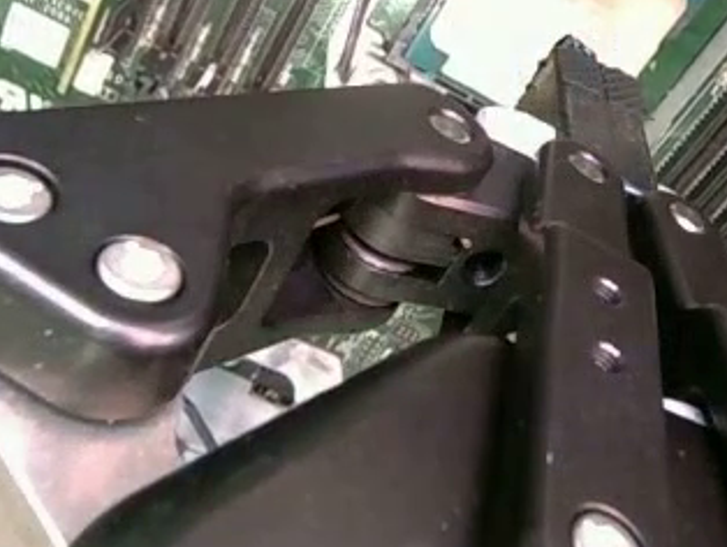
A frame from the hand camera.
Q: Guess how far pixel (x=45, y=140) is from the lens. Measure in centimeters. Format: JSON
A: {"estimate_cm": 8.0}
Q: the depth at pixel (x=540, y=351), in centimeters? Format: JSON
A: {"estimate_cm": 7.8}
Q: Judging by depth only, is pixel (x=517, y=348) nearer to the viewer than pixel (x=341, y=237)? Format: JSON
A: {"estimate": true}
Q: Camera distance of pixel (x=336, y=181), in centimeters? Format: JSON
A: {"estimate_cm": 9.7}
